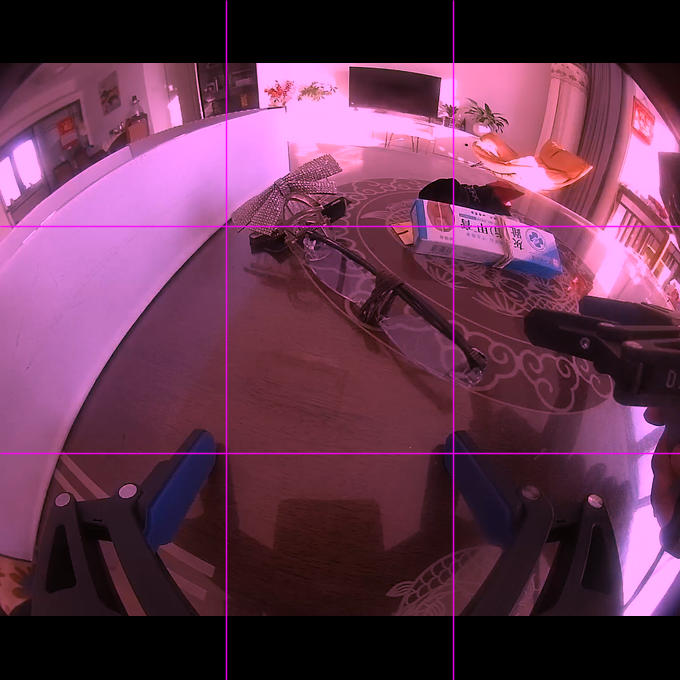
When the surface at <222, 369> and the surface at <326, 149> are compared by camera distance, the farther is the surface at <326, 149>.
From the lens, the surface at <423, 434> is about 11.5 centimeters away.
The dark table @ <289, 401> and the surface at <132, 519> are 8.7 centimeters apart.
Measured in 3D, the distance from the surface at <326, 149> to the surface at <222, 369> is 46.6 centimeters.
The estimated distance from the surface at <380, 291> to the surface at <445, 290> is 5.8 centimeters.
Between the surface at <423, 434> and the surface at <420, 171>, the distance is 39.0 centimeters.
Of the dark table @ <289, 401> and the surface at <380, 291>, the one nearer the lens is the dark table @ <289, 401>.
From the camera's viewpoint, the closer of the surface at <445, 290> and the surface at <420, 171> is the surface at <445, 290>.
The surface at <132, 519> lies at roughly 4.5 centimeters from the camera.
